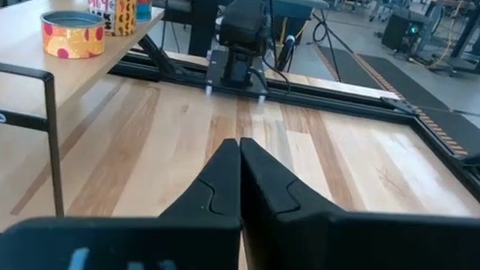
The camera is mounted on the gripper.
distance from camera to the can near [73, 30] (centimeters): 31.1
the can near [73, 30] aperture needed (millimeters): 58
